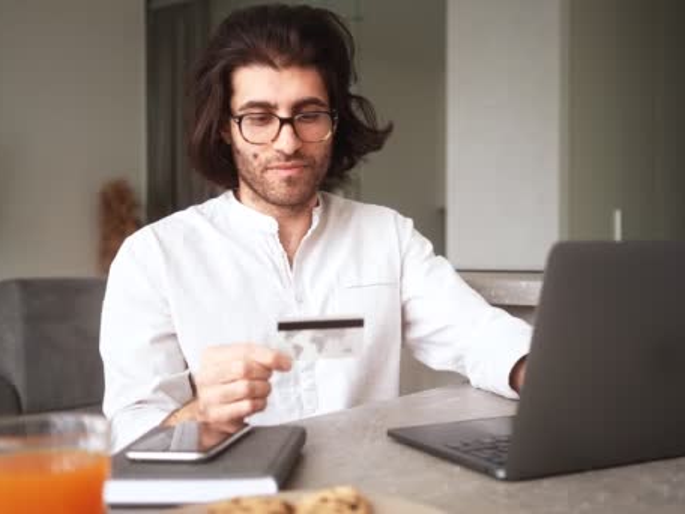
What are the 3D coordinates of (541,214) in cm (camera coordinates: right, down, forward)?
(89, -19, 362)

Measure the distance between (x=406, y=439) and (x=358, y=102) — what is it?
118 centimetres

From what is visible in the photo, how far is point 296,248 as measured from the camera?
1554 mm

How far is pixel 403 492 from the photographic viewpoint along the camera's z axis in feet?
2.31

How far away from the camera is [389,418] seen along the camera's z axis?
1.02 meters

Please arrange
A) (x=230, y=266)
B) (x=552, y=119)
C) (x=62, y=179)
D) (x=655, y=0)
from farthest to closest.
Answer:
(x=62, y=179) > (x=655, y=0) > (x=552, y=119) > (x=230, y=266)

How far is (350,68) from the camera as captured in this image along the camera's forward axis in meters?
1.77

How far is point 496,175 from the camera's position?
3.74 m

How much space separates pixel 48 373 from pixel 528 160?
7.53 feet

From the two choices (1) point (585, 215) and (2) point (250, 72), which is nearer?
(2) point (250, 72)

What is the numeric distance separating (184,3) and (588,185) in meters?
3.47

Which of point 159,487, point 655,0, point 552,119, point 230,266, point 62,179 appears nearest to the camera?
point 159,487

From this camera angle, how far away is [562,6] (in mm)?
3556

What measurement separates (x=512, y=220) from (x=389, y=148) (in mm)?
1978

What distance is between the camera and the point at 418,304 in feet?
5.19

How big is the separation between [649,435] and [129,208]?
5.28m

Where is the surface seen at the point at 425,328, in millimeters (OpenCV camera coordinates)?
(160, 137, 1564)

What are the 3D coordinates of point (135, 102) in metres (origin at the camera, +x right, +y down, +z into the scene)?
(-1.50, -1.12, 6.01)

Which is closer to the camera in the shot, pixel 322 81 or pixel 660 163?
pixel 322 81

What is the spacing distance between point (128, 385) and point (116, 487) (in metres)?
0.63

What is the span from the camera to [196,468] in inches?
26.3

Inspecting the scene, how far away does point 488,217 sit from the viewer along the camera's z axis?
3.77 metres

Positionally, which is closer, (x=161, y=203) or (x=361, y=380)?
(x=361, y=380)
